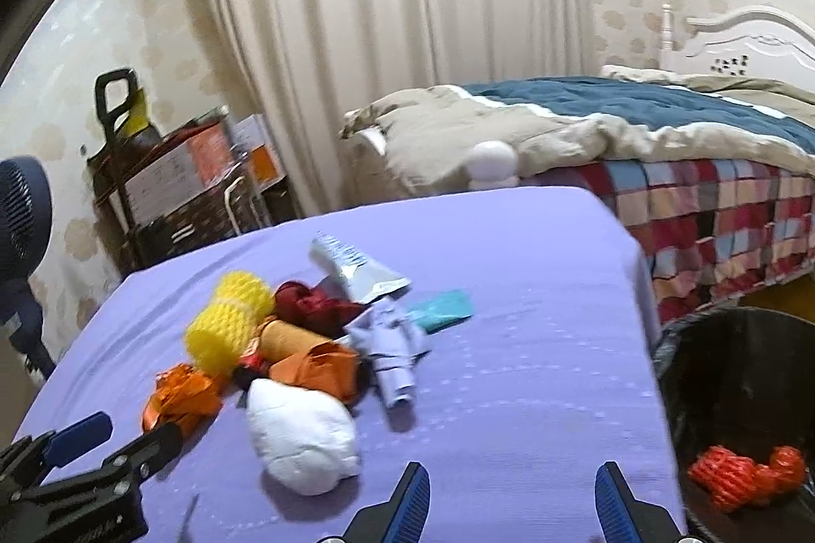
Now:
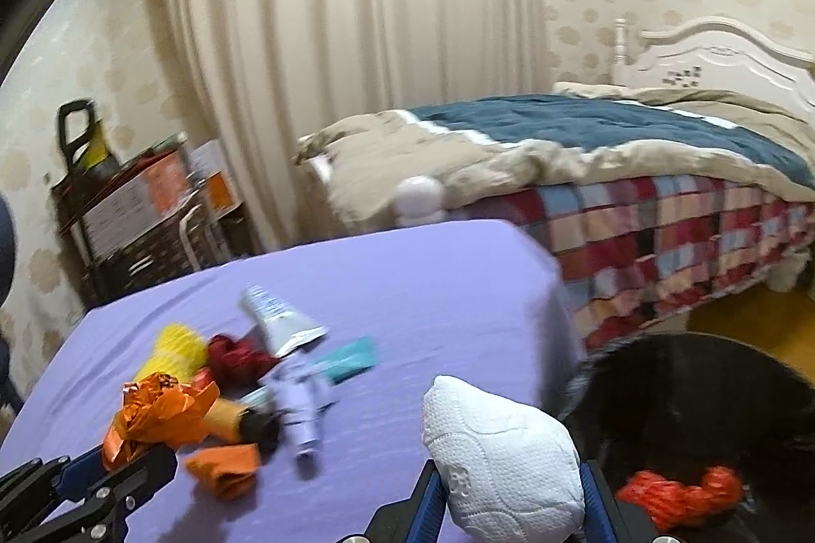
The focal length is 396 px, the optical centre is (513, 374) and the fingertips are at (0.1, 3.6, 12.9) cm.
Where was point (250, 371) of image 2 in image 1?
[327, 319]
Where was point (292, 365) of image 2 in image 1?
[380, 310]
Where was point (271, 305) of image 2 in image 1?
[348, 253]
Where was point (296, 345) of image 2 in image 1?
[380, 293]
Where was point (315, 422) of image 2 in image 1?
[411, 369]
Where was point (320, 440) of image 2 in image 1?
[417, 388]
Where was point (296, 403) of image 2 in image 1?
[389, 348]
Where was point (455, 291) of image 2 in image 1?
[547, 249]
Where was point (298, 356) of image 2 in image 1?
[386, 302]
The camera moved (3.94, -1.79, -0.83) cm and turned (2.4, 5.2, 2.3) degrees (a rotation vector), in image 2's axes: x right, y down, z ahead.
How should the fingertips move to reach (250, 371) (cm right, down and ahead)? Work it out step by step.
In image 1: (327, 319)
Lens distortion: too large to triangulate
Estimated depth ≈ 22.0 cm
Right of the camera ≈ -17.5 cm
Down from the camera ≈ -0.2 cm
From the fingertips = (right, down, depth) - fingertips = (-17.5, -0.2, 22.0) - (0.1, 3.6, 12.9) = (-17.6, -3.8, 9.1) cm
Between the fingers? no
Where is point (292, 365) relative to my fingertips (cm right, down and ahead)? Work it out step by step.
In image 1: (380, 310)
Lens distortion: too large to triangulate
Estimated depth ≈ 20.6 cm
Right of the camera ≈ -13.0 cm
Down from the camera ≈ -0.5 cm
From the fingertips = (right, down, depth) - fingertips = (-13.0, -0.5, 20.6) - (0.1, 3.6, 12.9) = (-13.1, -4.1, 7.7) cm
Between the fingers? no
